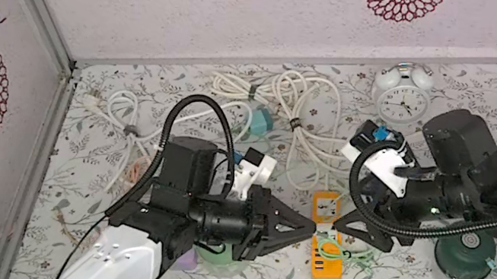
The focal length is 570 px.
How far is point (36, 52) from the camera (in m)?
1.181
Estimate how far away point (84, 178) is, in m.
1.061
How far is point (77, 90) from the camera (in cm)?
120.5
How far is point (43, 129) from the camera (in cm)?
119.3
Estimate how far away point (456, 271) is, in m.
0.849
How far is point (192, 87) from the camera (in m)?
1.199
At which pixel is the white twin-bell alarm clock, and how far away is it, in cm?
(402, 98), 107.6 cm
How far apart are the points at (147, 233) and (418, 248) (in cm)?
51.3
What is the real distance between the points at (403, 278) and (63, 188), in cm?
63.0
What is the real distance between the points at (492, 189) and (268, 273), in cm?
47.1
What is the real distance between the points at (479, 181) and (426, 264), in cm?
39.4
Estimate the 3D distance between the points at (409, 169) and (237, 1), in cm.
64.3
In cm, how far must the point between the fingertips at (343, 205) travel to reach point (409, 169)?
13.0
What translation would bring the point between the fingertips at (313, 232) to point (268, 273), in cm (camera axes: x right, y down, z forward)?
-7.3, 10.1, 16.2
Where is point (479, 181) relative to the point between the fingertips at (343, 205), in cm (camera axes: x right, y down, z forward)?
13.3, -5.1, -16.1
